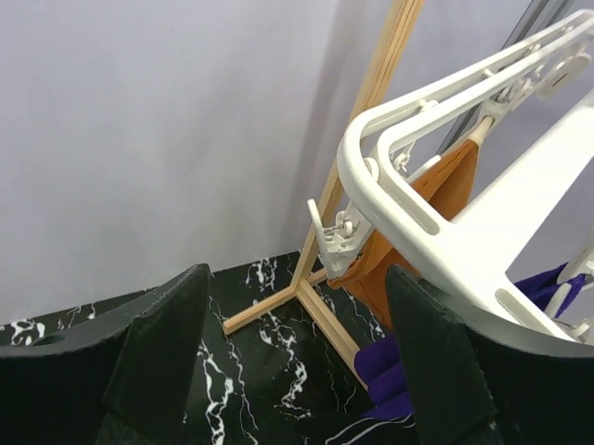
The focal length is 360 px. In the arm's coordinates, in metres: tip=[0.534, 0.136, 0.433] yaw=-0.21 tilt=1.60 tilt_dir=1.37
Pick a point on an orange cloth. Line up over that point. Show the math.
Orange cloth: at (446, 184)
Going straight down, the gripper lands: below the image
Offset right in the image ≈ 0.136 m
Offset up in the image ≈ 0.139 m
Image right, in the arm's axes = (cos(yaw), sin(yaw)) = (cos(-0.21), sin(-0.21)) = (0.978, -0.208)
Image up, in the arm's axes = (-sin(yaw), cos(yaw)) = (0.208, 0.978)
Move = offset right × image right + offset up × image up = 0.136 × (0.978, -0.208) + 0.139 × (0.208, 0.978) = (0.162, 0.108) m
Goal = tip + move = (0.534, 0.136) + (0.162, 0.108) = (0.696, 0.244) m
Distance to move = √(0.162² + 0.108²) = 0.195 m
Lined up before the move (within 0.02 m)? 0.195 ≥ 0.02, so no
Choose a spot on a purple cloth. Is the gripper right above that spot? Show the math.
Purple cloth: at (378, 366)
Going straight down, the gripper lands: below the image
Offset right in the image ≈ 0.148 m
Offset up in the image ≈ 0.076 m
Image right, in the arm's axes = (cos(yaw), sin(yaw)) = (cos(-0.21), sin(-0.21)) = (0.978, -0.208)
Image up, in the arm's axes = (-sin(yaw), cos(yaw)) = (0.208, 0.978)
Move = offset right × image right + offset up × image up = 0.148 × (0.978, -0.208) + 0.076 × (0.208, 0.978) = (0.161, 0.044) m
Goal = tip + move = (0.534, 0.136) + (0.161, 0.044) = (0.695, 0.180) m
Distance to move = √(0.161² + 0.044²) = 0.167 m
Lined up (within 0.02 m)? 0.167 ≥ 0.02, so no
